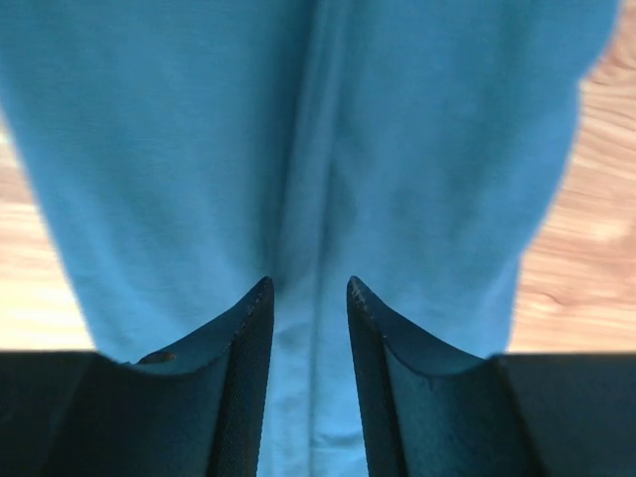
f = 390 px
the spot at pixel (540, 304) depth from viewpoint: 20.8 cm.
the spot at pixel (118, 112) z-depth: 12.7 cm.
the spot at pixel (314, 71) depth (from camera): 12.8 cm.
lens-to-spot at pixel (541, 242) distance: 18.7 cm.
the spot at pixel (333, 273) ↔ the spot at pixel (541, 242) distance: 10.5 cm.
